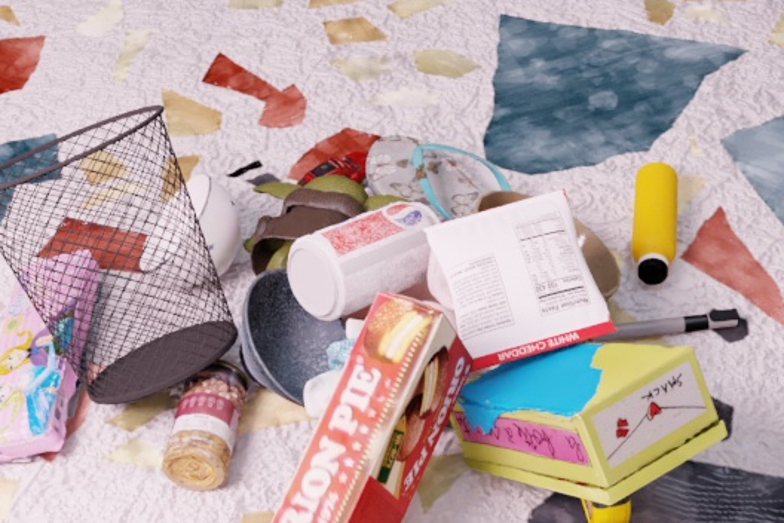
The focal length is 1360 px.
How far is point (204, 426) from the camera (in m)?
1.153
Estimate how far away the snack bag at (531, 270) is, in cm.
115.5
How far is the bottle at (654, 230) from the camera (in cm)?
134.0
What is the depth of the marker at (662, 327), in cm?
126.5
